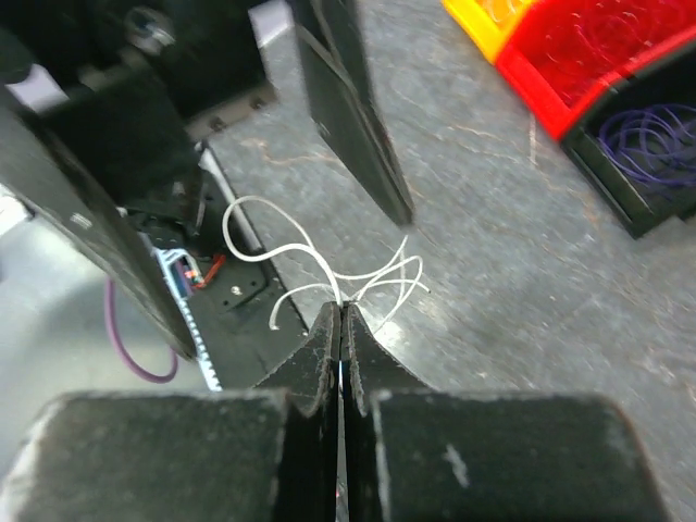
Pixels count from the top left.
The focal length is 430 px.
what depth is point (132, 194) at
17.2 cm

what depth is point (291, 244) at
49.3 cm

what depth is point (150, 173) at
17.0 cm

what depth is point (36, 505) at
2.9 cm

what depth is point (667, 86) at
38.0 cm

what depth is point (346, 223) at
48.5 cm

